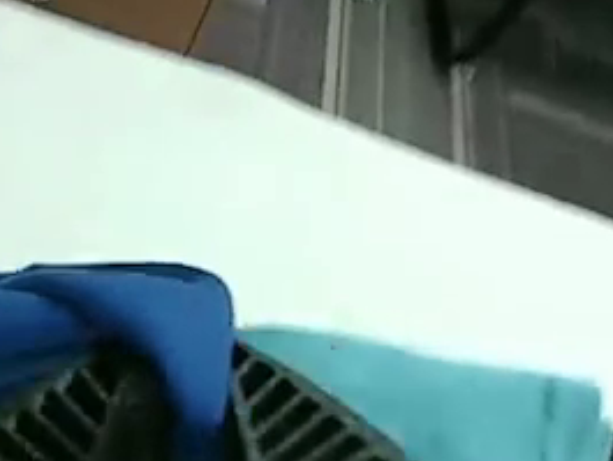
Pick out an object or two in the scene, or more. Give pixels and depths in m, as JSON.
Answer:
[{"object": "folded shirt", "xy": [475, 422], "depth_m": 0.371}]

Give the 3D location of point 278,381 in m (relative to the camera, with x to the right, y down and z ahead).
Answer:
(-0.003, 0.018, 0.123)

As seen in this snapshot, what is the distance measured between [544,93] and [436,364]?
4.978ft

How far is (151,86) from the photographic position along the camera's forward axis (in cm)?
50.7

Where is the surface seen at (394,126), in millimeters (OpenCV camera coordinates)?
(136, -162, 1628)

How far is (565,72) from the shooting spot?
6.200 ft

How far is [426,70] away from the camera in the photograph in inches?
68.76

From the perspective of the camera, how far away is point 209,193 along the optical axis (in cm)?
47.9

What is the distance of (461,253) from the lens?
517mm

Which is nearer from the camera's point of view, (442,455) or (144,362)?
(144,362)

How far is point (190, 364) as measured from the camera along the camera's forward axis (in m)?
0.127

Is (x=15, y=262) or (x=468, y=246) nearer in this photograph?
(x=15, y=262)

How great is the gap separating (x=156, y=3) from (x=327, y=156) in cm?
89.8

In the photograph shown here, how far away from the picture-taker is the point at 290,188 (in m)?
0.501

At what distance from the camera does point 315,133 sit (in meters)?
0.530

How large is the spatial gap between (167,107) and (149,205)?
6.3 cm

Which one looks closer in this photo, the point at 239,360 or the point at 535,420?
the point at 239,360

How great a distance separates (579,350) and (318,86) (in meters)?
1.155
